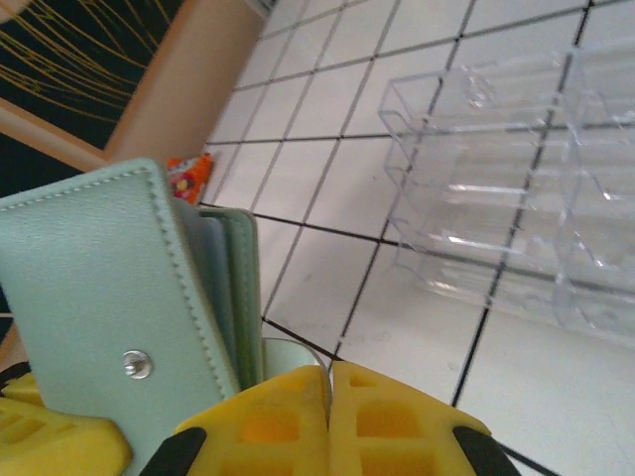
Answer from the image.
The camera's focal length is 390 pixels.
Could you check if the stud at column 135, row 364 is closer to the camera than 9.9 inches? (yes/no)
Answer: yes
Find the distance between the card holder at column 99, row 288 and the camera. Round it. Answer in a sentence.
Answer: It's roughly 4 inches from the lens.
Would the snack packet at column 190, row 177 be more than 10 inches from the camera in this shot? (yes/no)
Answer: yes
